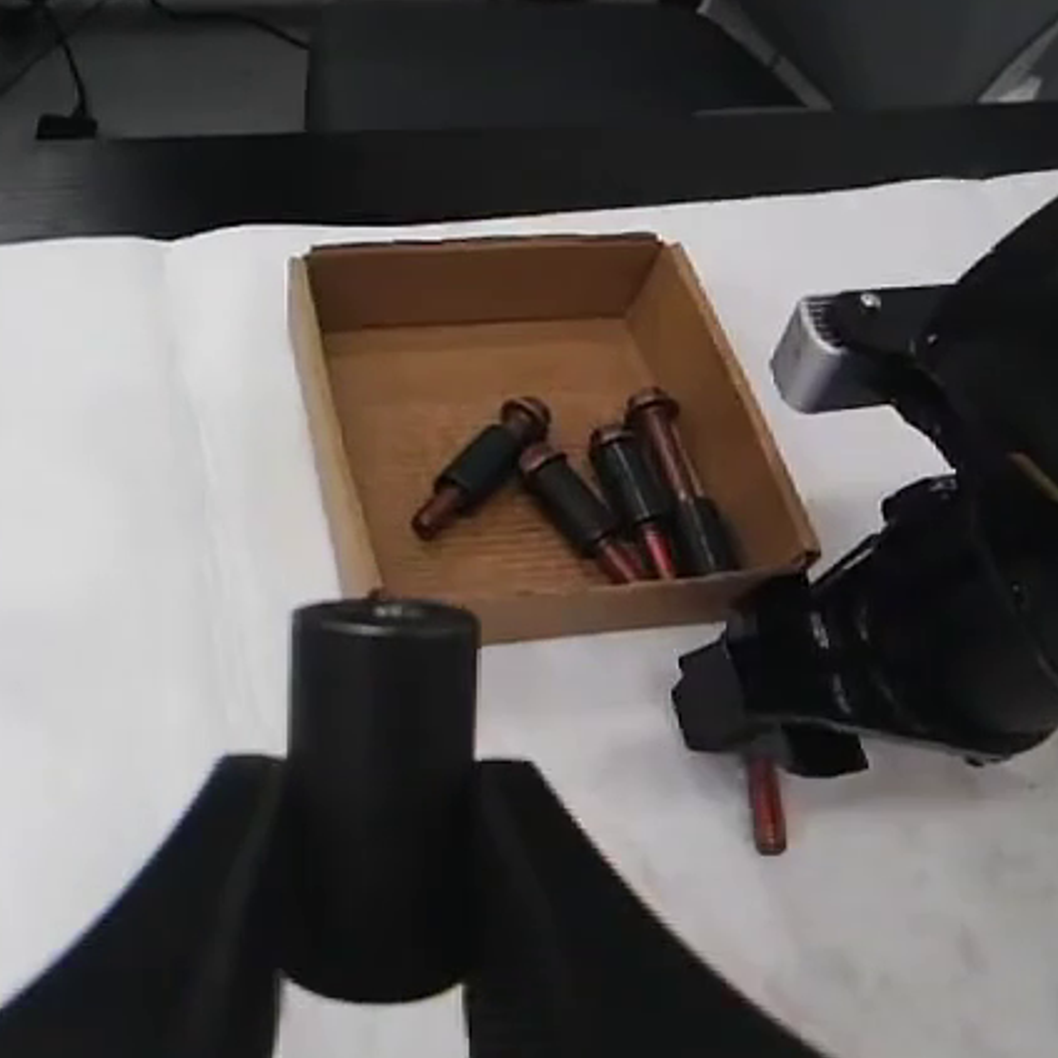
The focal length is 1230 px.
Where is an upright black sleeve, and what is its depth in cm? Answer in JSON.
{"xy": [385, 719], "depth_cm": 10.9}
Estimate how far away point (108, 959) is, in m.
0.08
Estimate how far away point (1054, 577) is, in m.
0.28
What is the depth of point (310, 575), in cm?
42.0
